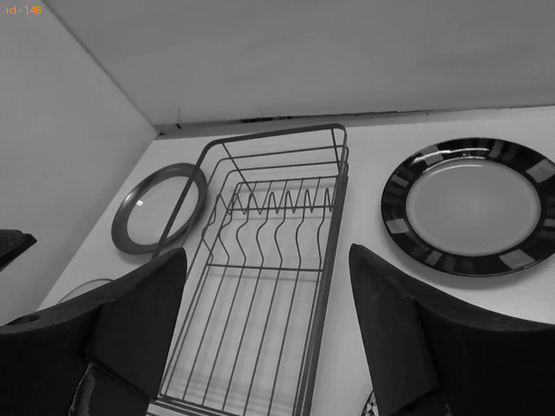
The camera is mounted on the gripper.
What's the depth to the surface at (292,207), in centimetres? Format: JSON {"value_cm": 56.2}
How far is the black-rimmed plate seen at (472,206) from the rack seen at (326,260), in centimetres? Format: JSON {"value_cm": 21.1}
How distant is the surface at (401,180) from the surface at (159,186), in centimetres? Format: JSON {"value_cm": 50.3}
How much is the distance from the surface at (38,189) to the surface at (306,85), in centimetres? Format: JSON {"value_cm": 58.6}
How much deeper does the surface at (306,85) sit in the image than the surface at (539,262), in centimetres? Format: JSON {"value_cm": 29.4}
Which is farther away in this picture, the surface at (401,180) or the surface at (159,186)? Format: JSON {"value": "surface at (159,186)"}
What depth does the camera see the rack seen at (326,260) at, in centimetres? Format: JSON {"value_cm": 43.4}
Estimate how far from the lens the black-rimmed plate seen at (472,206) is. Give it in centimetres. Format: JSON {"value_cm": 45.4}
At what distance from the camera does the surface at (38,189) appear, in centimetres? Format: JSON {"value_cm": 70.0}
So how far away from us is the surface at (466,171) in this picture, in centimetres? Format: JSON {"value_cm": 48.8}
